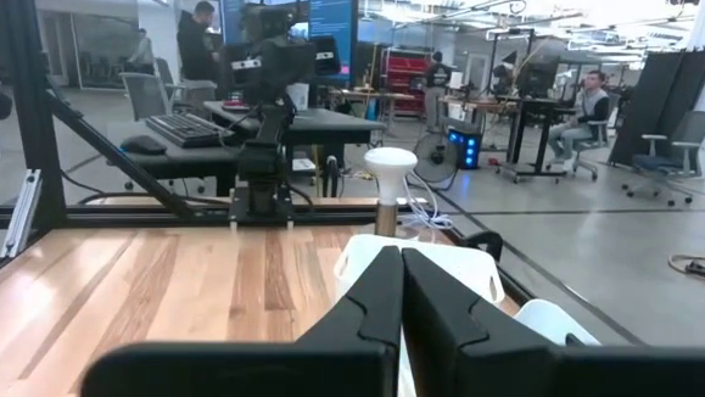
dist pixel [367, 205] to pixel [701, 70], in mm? Approximately 5846 millimetres
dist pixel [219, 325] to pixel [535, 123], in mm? Approximately 5500 millimetres
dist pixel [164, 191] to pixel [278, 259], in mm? Approximately 266 millimetres
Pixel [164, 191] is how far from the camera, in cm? Approximately 74.6 centimetres
